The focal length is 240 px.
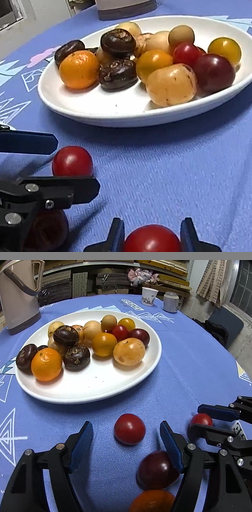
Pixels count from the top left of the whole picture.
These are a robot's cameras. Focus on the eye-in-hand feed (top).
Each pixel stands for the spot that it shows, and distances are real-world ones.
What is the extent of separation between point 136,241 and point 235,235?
62mm

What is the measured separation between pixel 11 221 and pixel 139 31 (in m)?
0.287

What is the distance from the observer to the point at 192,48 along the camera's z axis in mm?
213

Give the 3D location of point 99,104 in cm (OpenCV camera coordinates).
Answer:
(-2.7, -2.2, 24.4)

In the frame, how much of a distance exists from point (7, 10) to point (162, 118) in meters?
1.575

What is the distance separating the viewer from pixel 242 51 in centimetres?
24.8

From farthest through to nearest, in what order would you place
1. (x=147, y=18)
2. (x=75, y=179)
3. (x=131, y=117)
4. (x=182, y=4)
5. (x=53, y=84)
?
1. (x=182, y=4)
2. (x=147, y=18)
3. (x=53, y=84)
4. (x=131, y=117)
5. (x=75, y=179)

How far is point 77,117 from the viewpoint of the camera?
0.624ft

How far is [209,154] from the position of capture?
172 millimetres

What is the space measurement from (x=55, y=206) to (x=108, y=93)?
0.159 metres

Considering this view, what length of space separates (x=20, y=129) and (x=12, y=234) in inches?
7.96

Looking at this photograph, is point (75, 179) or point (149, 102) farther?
point (149, 102)

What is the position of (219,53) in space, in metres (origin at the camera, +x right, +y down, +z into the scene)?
(0.093, -0.078, 0.227)

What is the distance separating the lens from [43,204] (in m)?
0.114

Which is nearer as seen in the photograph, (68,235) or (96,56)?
(68,235)

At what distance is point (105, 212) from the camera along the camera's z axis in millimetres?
154

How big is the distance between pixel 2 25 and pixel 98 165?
1.511 meters

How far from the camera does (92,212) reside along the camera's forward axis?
156 millimetres

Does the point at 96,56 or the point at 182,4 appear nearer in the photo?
the point at 96,56

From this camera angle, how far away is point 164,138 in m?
0.195

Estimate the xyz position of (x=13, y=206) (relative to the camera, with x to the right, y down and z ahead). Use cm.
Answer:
(-5.3, 3.5, 9.7)

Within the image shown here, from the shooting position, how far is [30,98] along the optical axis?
1.047 ft

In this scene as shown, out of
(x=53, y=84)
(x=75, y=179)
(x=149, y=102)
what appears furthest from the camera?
(x=53, y=84)
